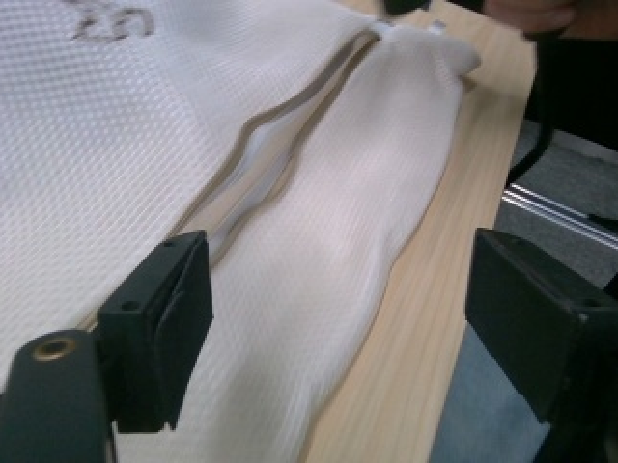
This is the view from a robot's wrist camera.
Looking at this photo, what's the depth of the point at (302, 153)? No need to be exact. About 24 cm
Range to the point at (369, 398)? No need to be exact. About 17 cm
Distance from camera to the point at (124, 132): does it exceed 9.8 cm? Yes
Find the distance between the point at (279, 139) and the camera. No need to be exact. About 23 cm
How far from the camera would you say the point at (597, 259) is? No need to be exact. About 129 cm
So how far away from us is the point at (510, 116) in this picture? No need to be exact. About 30 cm
